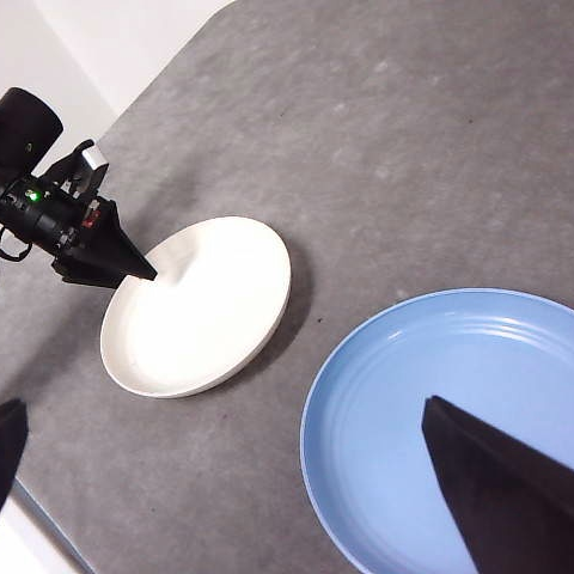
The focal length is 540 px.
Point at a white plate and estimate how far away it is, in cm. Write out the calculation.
Position in the image: (179, 331)
Endpoints: (121, 384), (273, 232)
Size in the image = √((273 - 121)² + (384 - 232)²) = 215 px
True size ≈ 19.1 cm
Distance = focal length × true size / size in the image = 540 × 19.1 / 215 = 48.0 cm
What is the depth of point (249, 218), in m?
0.563
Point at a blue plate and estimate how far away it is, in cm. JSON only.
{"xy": [511, 355], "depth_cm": 34.5}
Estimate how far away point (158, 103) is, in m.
0.823
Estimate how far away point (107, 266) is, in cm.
50.7
